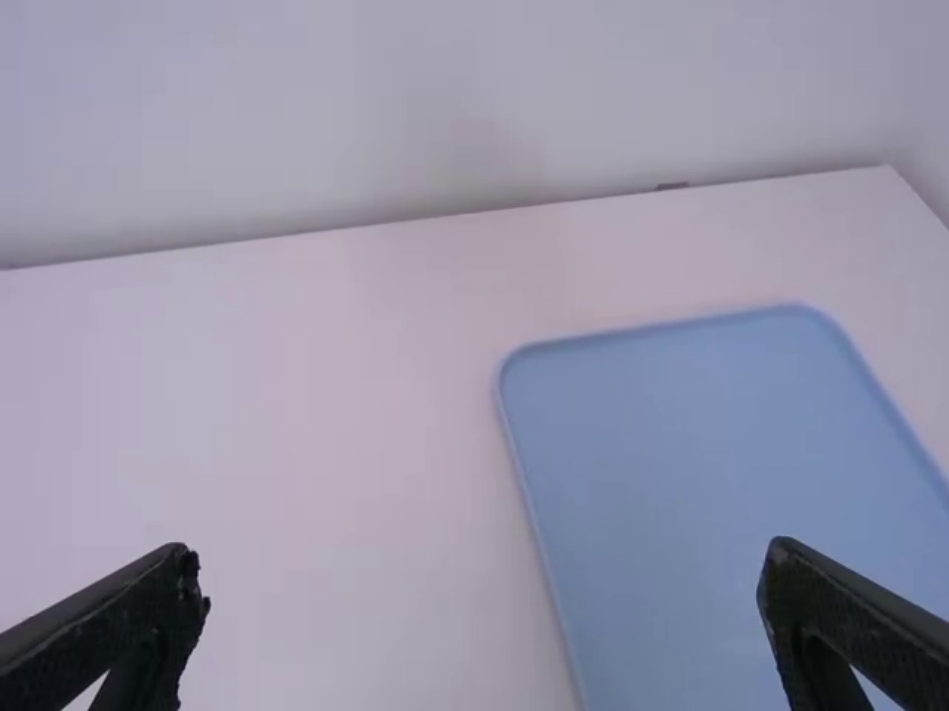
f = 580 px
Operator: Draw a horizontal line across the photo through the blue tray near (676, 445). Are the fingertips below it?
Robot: Yes
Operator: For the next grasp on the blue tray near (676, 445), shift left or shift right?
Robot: Right
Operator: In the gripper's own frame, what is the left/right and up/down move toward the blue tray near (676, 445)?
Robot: Right 0.130 metres, then down 0.142 metres
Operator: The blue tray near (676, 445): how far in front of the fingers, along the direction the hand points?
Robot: Roughly 0.249 metres
